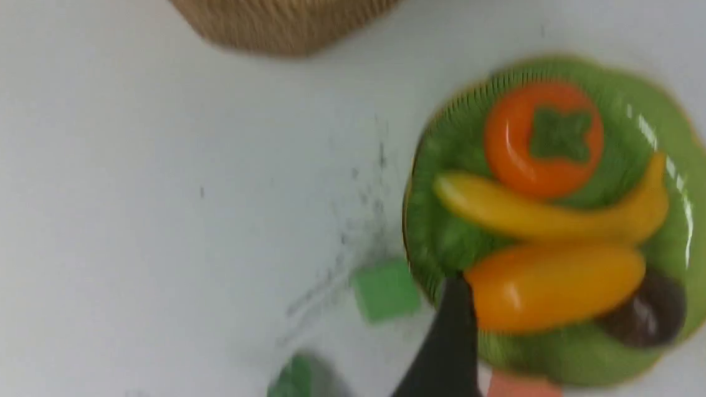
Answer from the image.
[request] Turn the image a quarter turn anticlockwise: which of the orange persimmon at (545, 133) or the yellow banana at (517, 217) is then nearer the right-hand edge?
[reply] The yellow banana.
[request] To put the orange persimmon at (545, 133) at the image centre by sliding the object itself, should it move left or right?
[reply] Left.
